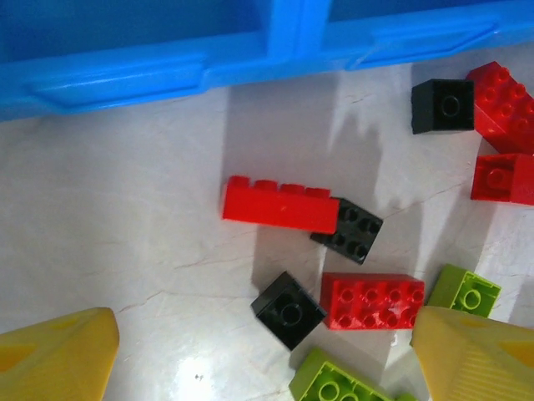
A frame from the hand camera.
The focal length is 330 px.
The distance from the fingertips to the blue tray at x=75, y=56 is 12.9 cm.
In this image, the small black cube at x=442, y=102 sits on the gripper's right.
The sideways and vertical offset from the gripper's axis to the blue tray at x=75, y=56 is 7.7 cm left and 6.7 cm up.
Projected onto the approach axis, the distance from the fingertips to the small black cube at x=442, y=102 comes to 14.0 cm.
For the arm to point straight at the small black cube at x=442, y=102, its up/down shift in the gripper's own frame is 3.9 cm up.
